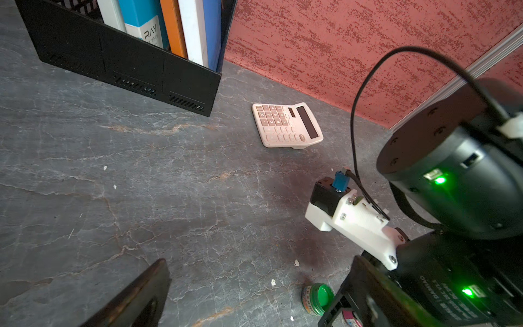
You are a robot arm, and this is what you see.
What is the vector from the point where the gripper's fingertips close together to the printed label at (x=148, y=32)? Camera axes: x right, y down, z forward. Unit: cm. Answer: (-16.4, -22.9, 17.4)
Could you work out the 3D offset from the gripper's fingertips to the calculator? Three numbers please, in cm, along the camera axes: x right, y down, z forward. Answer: (6.4, -12.8, 32.4)
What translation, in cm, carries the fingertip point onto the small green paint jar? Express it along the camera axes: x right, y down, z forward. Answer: (7.2, 10.7, 13.7)
